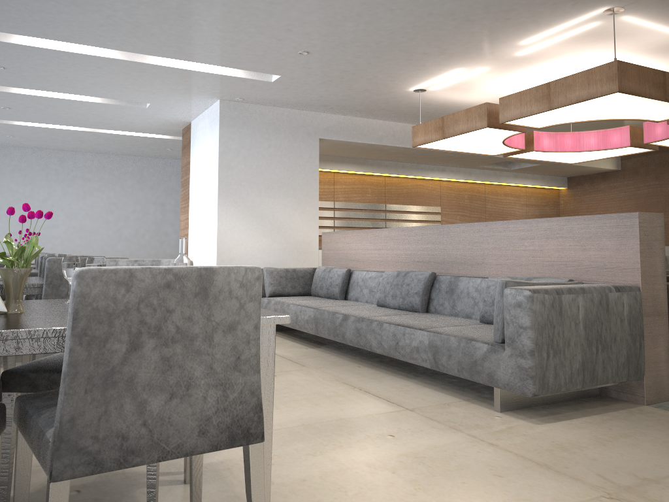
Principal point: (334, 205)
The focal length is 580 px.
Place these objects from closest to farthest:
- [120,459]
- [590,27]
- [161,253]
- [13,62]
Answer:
[120,459] → [590,27] → [13,62] → [161,253]

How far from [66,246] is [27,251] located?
916 cm

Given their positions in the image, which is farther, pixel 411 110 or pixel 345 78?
pixel 411 110

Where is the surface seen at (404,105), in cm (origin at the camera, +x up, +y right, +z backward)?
(117, 81, -675)

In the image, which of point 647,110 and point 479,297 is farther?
point 647,110

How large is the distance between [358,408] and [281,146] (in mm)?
4330

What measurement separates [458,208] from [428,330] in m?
6.52

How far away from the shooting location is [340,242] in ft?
19.7

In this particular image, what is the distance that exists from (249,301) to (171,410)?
260 millimetres

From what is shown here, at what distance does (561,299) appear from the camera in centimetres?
275

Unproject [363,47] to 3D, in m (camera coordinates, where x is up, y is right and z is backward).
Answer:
(1.32, 0.24, -4.84)

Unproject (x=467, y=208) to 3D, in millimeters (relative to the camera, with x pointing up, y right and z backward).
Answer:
(-56, 2241, -9737)

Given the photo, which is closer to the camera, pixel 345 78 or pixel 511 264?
pixel 511 264

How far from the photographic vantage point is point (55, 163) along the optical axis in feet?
32.1

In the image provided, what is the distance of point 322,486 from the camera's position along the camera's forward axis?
195cm

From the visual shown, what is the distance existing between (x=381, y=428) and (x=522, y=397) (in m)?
0.82

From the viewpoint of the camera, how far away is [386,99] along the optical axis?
6495 mm

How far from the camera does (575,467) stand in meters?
2.14

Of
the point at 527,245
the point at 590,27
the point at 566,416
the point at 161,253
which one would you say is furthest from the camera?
the point at 161,253

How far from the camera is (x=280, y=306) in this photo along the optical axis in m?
5.25

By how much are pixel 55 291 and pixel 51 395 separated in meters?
1.51

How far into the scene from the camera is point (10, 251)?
57.9 inches

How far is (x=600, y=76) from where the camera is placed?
4.10 metres
